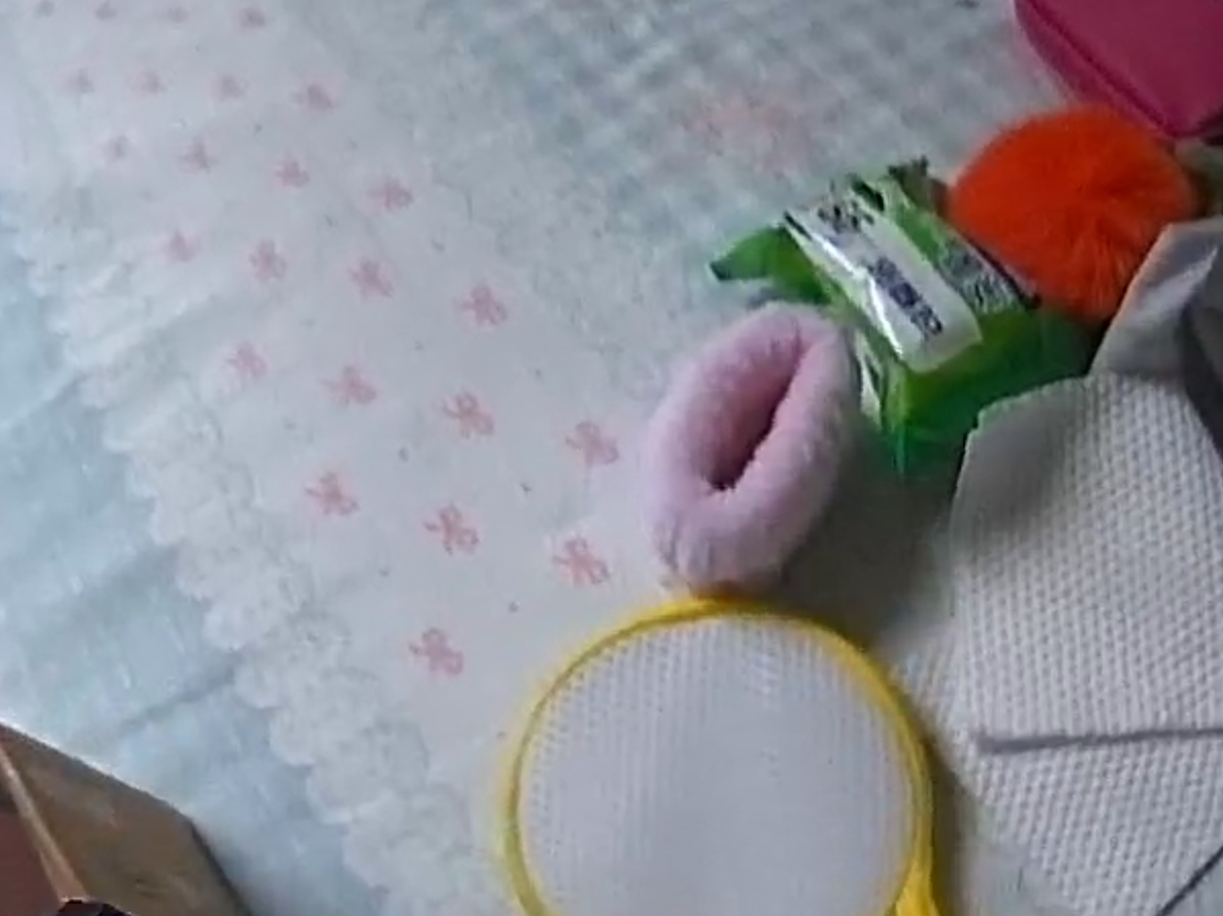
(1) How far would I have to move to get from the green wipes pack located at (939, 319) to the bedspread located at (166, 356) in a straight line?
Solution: That's roughly 25.5 centimetres.
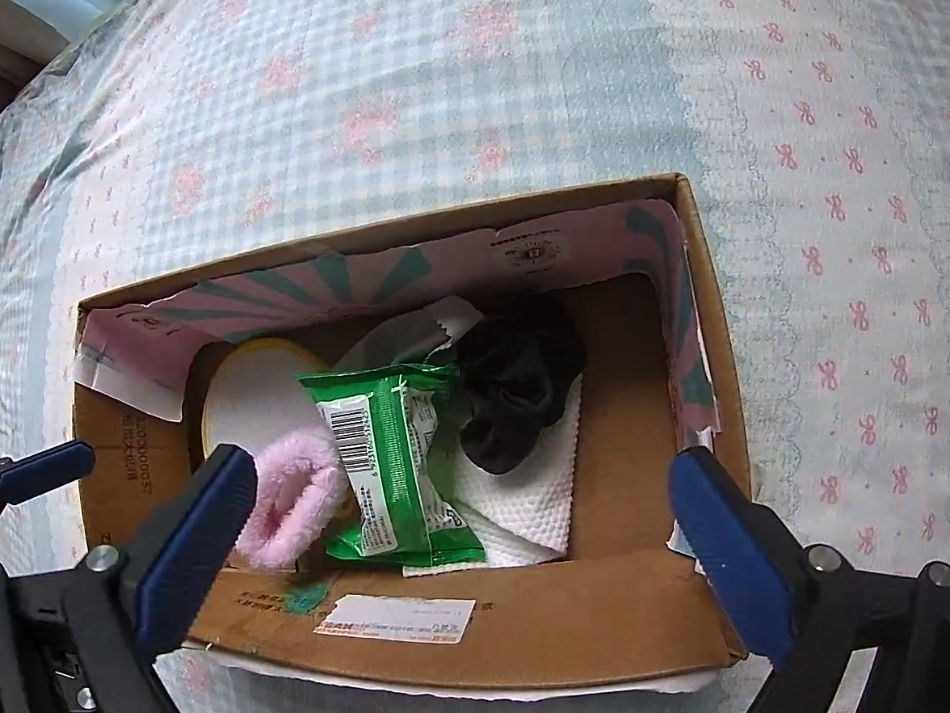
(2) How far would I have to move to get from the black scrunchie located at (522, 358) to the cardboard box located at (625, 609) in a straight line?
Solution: That's roughly 11.2 centimetres.
